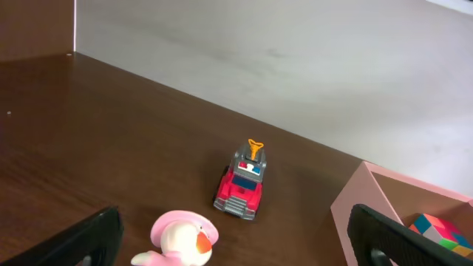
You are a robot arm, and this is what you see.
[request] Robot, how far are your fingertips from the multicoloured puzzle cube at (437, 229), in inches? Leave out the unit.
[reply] 16.4
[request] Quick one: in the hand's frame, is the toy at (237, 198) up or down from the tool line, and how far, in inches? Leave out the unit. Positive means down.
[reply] 5.4
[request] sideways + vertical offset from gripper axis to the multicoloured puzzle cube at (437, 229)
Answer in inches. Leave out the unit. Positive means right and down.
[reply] [11.9, 8.4]
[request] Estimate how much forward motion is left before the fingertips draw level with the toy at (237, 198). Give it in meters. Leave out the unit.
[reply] 0.169
